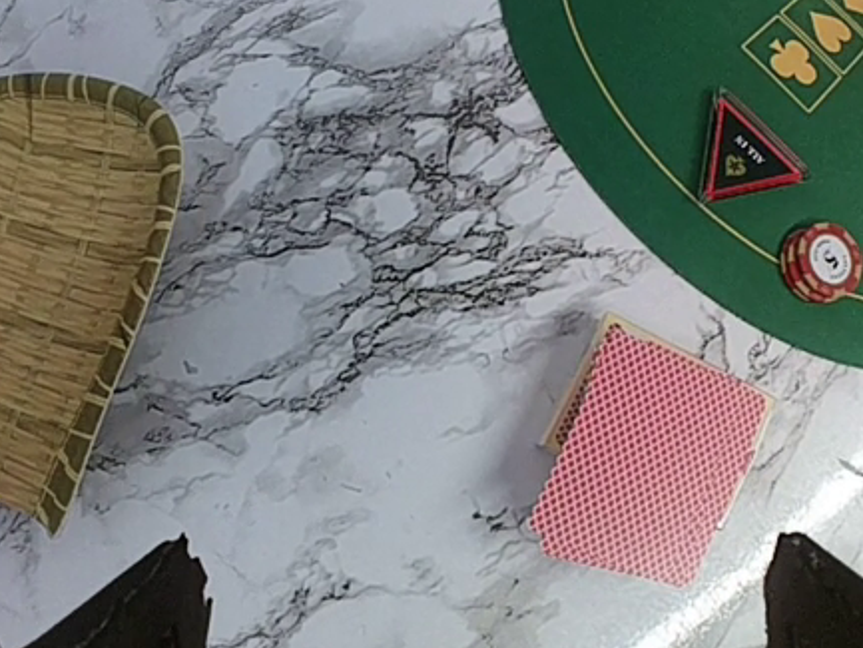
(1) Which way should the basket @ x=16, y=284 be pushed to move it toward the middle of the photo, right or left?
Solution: right
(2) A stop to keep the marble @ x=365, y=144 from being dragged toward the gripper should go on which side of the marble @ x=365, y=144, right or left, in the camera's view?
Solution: right
